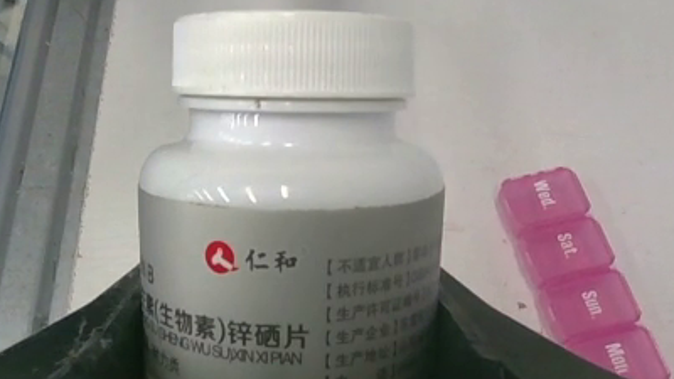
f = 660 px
Need the white cap seen at <282, 56>'s length.
a: 0.160 m
b: 0.017 m
c: 0.036 m
d: 0.076 m

c

the white cap seen at <282, 56> how wide

0.012 m.

Estimate the distance that separates the white bottle seen at <292, 216> and the white cap seen at <282, 56>.
a: 0.022 m
b: 0.048 m

a

